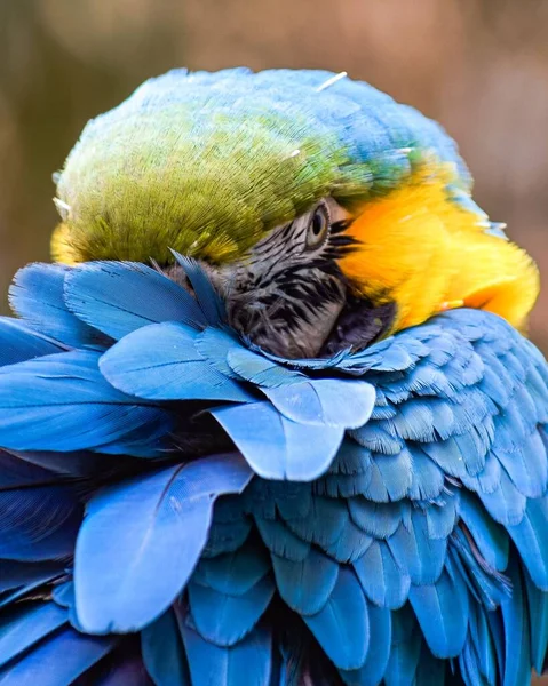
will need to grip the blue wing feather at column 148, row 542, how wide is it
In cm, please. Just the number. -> 2.8
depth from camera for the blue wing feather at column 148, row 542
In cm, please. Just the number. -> 27.0
